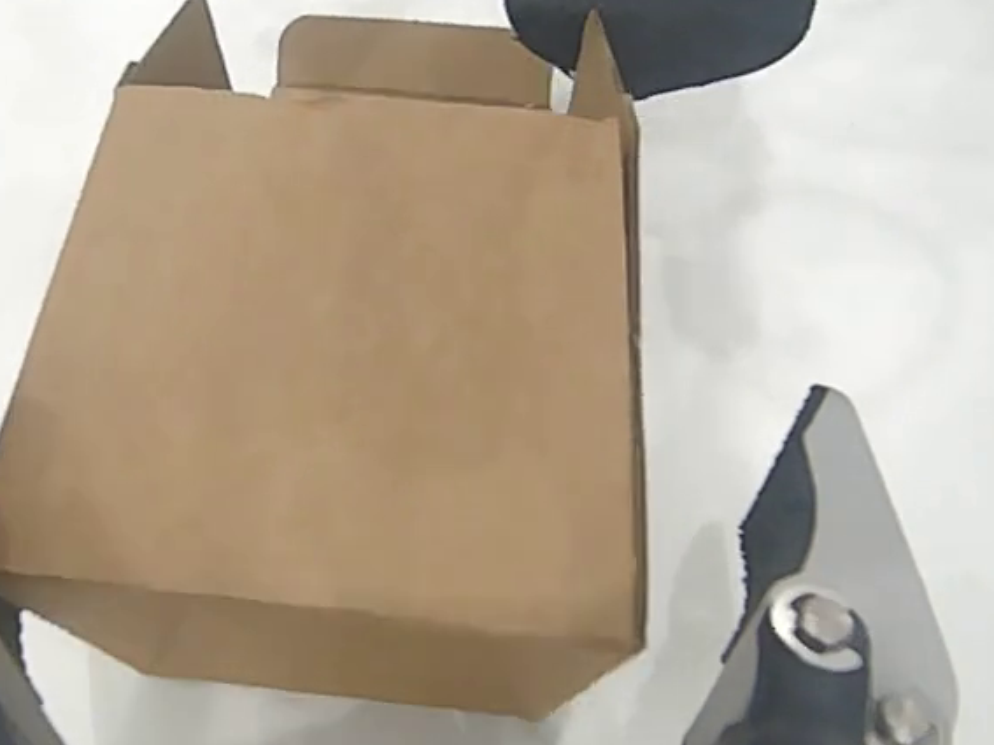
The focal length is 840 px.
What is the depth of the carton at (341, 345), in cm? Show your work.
True size ≈ 8.1 cm
Endpoints: (38, 312), (638, 379)
Apparent size = √((638 − 38)² + (379 − 312)²) = 604 px
Distance from the camera = focal length × true size ÷ apparent size = 840 × 8.1 ÷ 604 = 11.3 cm
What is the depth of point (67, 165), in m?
0.239
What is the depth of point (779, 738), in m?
0.072
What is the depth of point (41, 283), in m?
0.219
